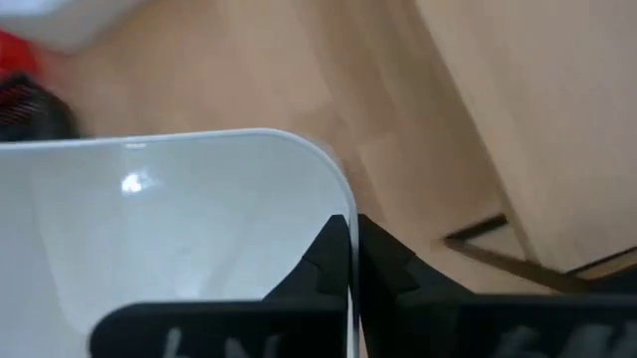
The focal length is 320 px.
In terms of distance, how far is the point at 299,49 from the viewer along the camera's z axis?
12.73 inches

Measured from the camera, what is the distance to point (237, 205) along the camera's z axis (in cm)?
14.4

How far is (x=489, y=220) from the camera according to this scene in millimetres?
294

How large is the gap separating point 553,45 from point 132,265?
0.22 meters

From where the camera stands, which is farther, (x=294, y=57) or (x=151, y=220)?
(x=294, y=57)

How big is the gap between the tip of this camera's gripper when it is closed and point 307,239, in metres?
0.03

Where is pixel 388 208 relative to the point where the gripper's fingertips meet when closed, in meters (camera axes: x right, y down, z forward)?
(0.056, 0.008, 0.191)

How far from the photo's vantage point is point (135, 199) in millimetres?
148

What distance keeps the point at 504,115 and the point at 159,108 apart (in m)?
0.31

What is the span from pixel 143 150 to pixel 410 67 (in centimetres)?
26.0

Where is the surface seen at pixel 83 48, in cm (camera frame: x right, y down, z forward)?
(-24.9, -14.0, 33.7)

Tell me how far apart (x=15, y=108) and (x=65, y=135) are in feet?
0.17

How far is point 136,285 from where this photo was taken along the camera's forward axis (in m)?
0.15

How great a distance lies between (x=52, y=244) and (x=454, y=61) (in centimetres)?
21.3

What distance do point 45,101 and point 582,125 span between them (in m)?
0.41

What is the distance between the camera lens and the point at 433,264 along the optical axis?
11.52 inches

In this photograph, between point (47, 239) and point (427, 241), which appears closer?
point (47, 239)

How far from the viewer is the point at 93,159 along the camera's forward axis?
14.5 centimetres

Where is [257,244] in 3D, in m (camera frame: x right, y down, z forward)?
(-0.027, 0.029, 0.143)

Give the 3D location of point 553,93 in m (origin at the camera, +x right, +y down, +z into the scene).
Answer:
(0.108, -0.039, 0.146)

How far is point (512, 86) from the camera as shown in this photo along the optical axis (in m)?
0.15

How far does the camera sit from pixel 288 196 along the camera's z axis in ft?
0.45

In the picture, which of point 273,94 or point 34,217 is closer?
point 34,217

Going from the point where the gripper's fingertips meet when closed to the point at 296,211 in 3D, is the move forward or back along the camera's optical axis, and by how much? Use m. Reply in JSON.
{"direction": "forward", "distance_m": 0.028}

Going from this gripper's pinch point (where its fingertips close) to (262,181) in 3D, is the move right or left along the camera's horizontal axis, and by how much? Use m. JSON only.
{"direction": "left", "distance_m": 0.035}
